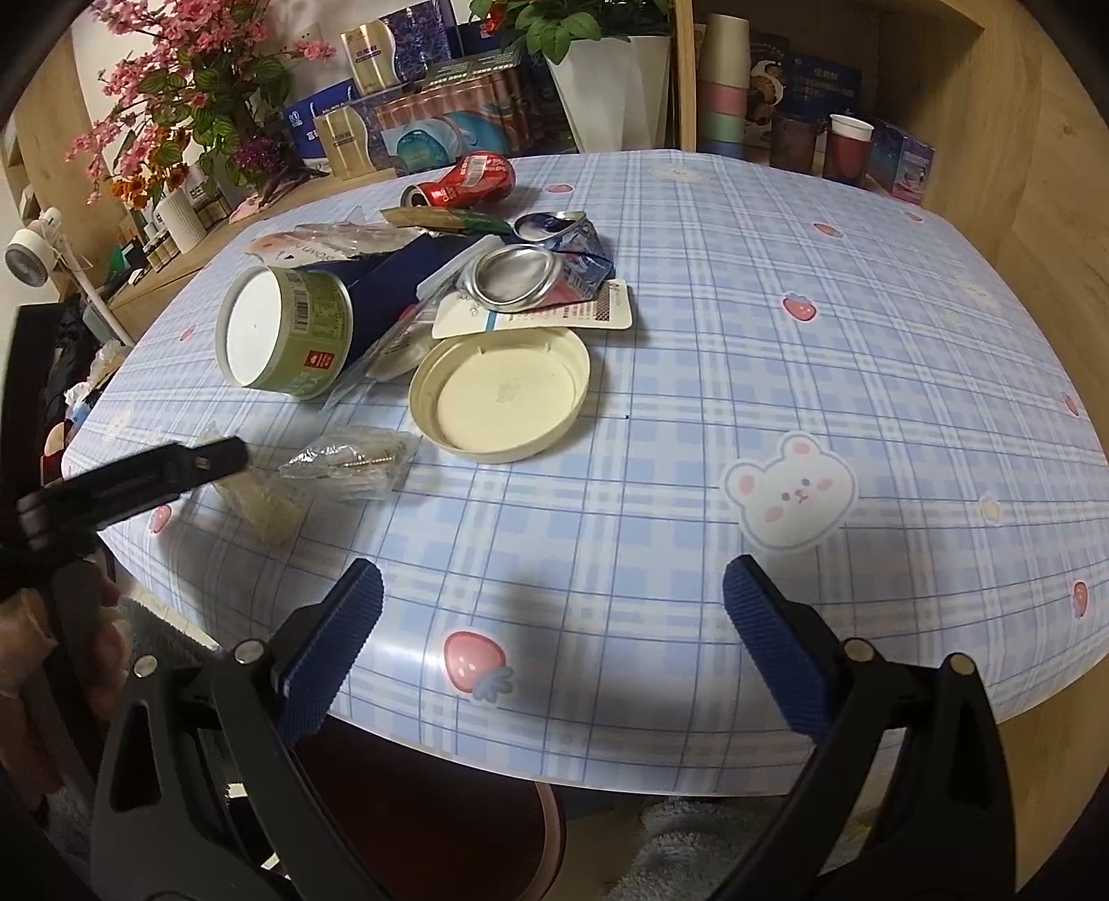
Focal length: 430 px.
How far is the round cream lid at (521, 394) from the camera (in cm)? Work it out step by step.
Actual size ~ 9.1 cm
Endpoints: (409, 408), (589, 386)
Size in pixels = sqrt((589 - 409)**2 + (408 - 386)**2) = 181 px
Depth = focal length * actual size / size in pixels = 430 * 9.1 / 181 = 21.6 cm
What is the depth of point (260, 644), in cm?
6.3
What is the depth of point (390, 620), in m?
0.157
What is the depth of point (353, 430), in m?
0.215
